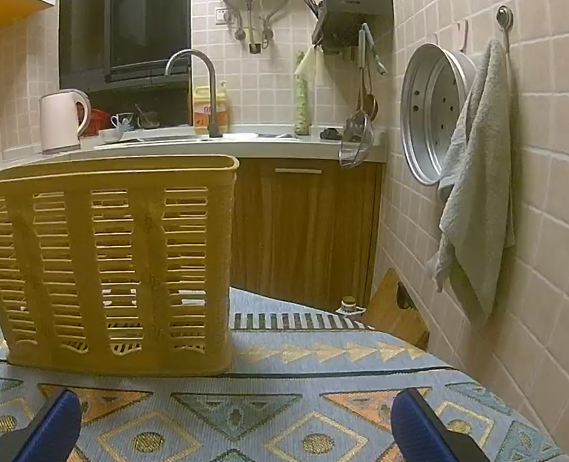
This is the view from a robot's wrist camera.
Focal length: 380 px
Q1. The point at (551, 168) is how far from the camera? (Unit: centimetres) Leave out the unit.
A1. 39

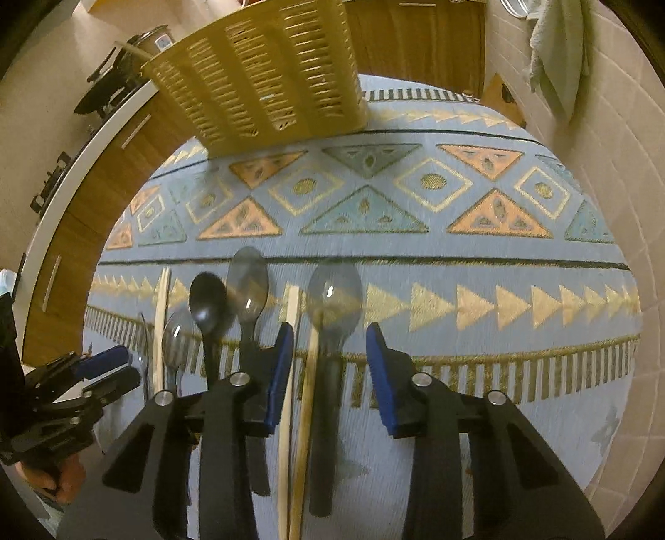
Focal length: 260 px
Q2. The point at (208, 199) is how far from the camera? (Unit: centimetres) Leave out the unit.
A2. 22

